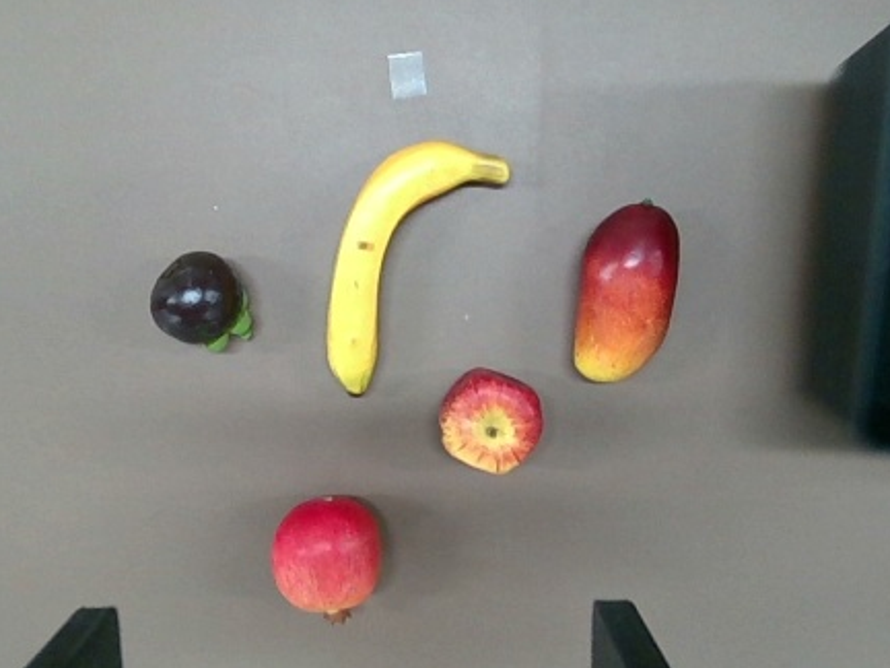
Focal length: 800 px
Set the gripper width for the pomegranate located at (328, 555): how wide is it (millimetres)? 75
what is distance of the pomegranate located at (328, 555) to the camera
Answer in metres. 0.526
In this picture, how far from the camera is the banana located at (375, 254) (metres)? 0.532
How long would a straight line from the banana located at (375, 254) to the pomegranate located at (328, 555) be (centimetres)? 20.1
